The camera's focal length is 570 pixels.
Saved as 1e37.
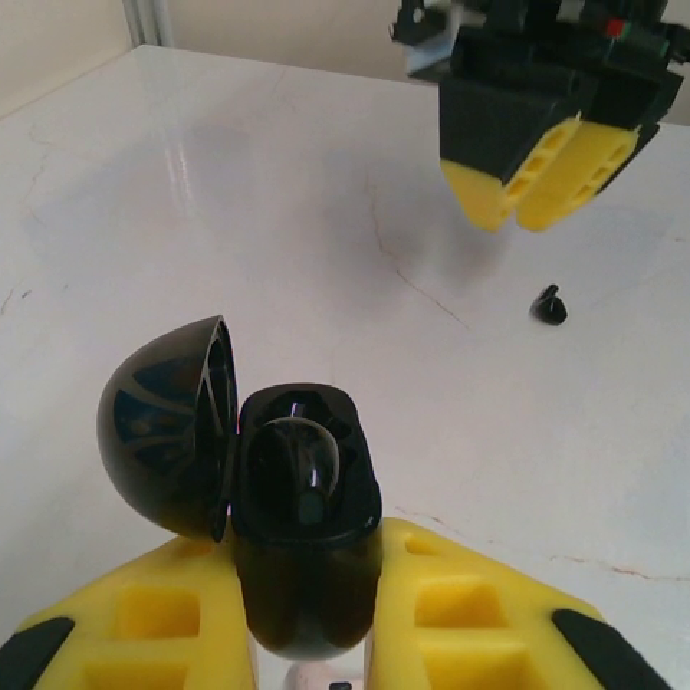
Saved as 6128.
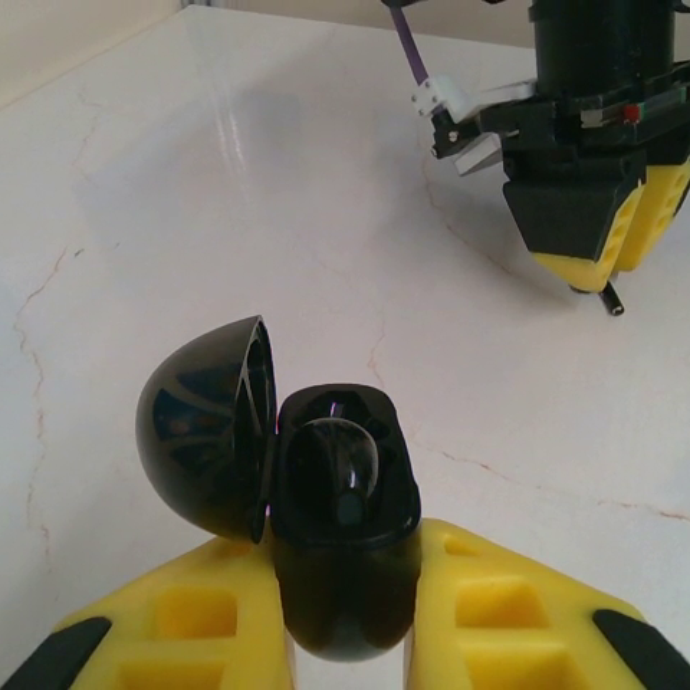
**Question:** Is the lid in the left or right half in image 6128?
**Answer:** Left

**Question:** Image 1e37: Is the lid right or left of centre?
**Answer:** Left

